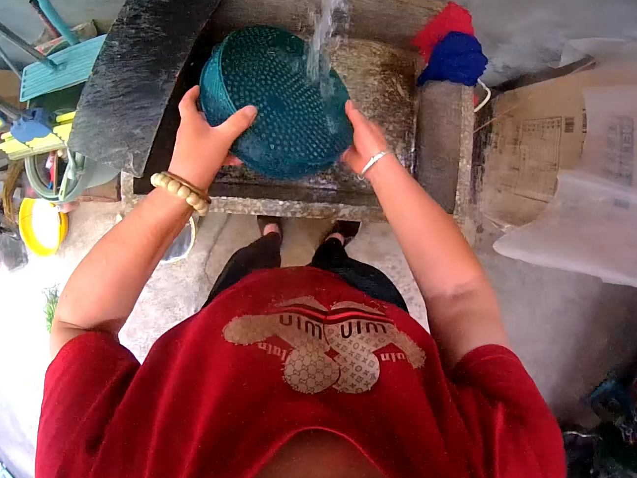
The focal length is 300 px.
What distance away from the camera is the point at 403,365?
21.6 cm

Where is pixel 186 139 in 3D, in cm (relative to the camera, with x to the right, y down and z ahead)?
(-13.5, -10.2, 27.8)

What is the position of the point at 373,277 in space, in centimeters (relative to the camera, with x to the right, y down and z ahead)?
(24.1, 16.7, 129.7)

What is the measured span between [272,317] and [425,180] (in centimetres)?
51.6

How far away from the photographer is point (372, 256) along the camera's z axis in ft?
4.175

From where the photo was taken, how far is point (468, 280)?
34.5 cm

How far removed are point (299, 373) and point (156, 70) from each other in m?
0.491

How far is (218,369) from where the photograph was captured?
190 millimetres

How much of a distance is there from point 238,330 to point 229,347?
0.92 inches

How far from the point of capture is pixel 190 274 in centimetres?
124.8

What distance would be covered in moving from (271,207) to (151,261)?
23.1 centimetres

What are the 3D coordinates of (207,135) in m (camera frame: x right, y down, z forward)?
(-0.113, -0.106, 0.282)

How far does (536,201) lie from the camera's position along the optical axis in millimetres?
875

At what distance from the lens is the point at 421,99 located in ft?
2.039

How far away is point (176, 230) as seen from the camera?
0.293 m

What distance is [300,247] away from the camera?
125.2cm
